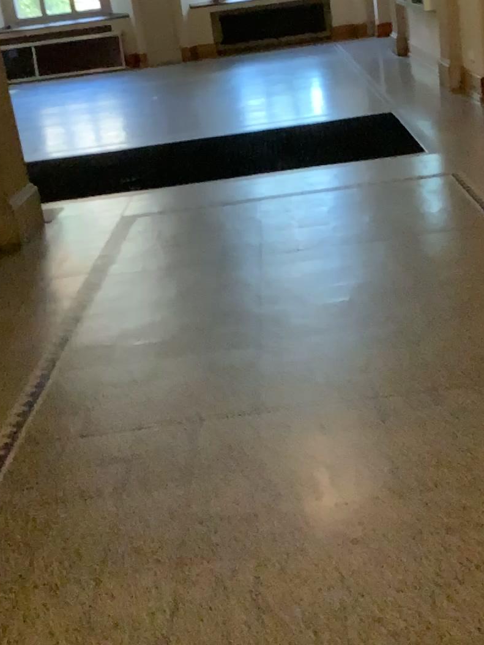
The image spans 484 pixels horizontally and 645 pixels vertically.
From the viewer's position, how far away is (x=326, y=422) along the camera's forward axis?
316 cm

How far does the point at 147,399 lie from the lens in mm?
3521

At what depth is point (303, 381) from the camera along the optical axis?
348 centimetres

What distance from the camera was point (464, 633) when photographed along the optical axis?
7.06 feet

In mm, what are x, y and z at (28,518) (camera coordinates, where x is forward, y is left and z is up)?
(2880, 602, -551)

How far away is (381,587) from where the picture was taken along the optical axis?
2347mm

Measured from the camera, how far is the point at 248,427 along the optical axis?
10.5 feet

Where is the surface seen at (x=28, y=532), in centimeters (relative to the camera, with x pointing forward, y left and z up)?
(281, 59, -58)

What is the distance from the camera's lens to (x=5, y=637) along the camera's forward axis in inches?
94.3

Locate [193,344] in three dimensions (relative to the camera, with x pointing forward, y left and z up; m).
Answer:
(3.94, 0.19, -0.09)

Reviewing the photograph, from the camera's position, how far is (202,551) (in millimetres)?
2600

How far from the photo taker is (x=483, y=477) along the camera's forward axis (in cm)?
271
